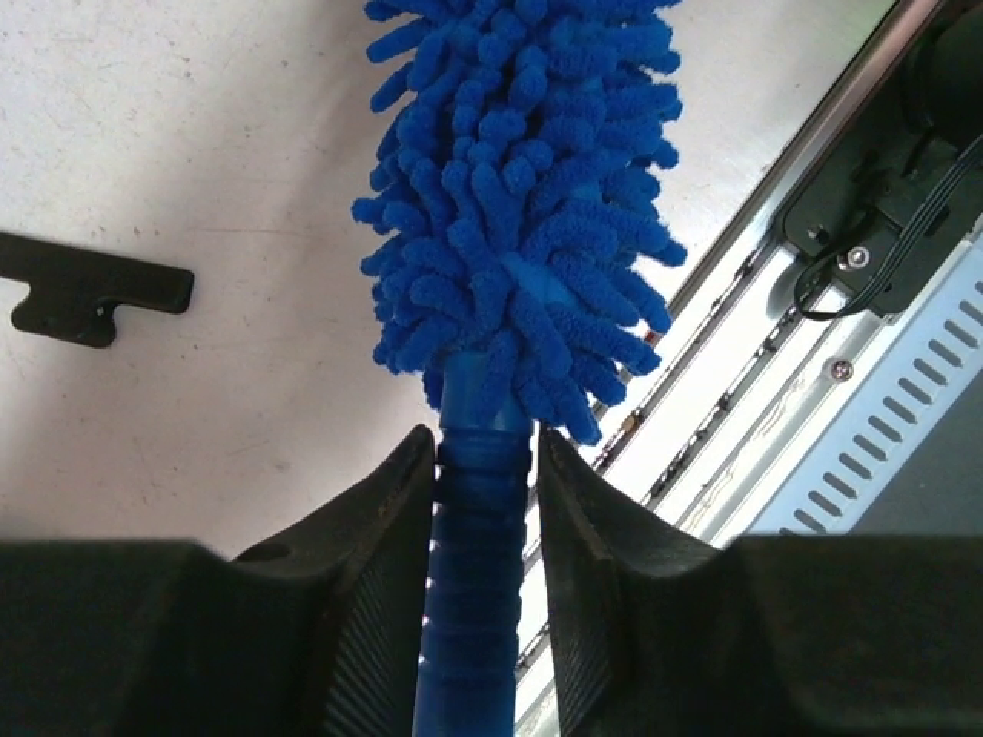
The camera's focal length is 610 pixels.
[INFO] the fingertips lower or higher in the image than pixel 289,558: higher
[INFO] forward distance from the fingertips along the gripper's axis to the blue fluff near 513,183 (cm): 3.1
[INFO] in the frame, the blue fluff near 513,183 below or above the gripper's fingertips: above
